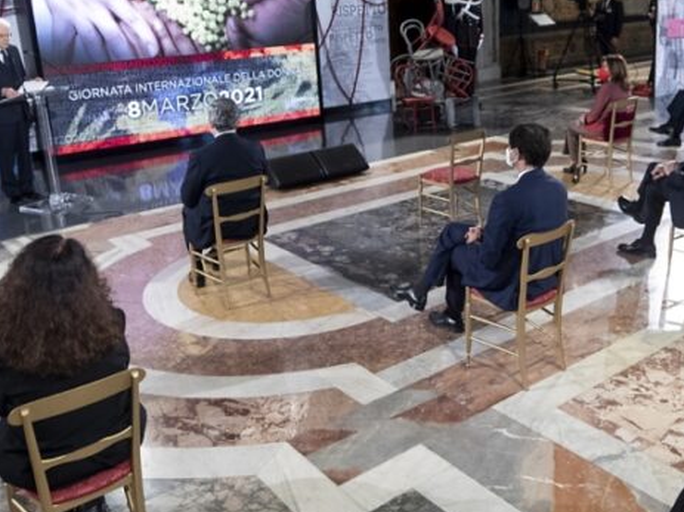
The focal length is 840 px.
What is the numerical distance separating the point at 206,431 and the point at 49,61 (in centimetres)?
574

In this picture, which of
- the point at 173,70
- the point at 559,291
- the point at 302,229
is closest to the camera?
the point at 559,291

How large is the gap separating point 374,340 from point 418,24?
8957mm

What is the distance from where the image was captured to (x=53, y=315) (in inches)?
102

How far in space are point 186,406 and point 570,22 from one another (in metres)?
12.4

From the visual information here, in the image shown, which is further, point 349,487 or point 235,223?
point 235,223

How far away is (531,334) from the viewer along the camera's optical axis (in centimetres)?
434

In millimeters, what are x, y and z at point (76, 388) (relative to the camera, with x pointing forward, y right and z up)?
(2420, -724, -367)

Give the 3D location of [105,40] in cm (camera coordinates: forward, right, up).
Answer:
(858, -230, 213)

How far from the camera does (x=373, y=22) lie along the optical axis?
1068 cm

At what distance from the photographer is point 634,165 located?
25.4 ft

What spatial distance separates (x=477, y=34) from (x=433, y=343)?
312 inches

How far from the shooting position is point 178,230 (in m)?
6.44

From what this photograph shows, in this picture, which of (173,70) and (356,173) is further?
(173,70)

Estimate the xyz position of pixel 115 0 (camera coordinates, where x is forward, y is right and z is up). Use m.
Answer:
(8.56, -2.19, 2.52)

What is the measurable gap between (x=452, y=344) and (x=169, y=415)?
1.44 meters

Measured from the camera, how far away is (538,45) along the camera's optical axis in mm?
13927

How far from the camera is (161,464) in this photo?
3506mm

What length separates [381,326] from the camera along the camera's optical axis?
15.1 feet

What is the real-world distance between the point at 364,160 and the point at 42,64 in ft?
10.5

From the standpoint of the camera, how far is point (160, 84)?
29.7ft

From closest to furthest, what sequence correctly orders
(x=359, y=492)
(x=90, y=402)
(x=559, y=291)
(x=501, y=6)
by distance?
(x=90, y=402), (x=359, y=492), (x=559, y=291), (x=501, y=6)

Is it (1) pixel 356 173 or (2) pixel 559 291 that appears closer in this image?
(2) pixel 559 291
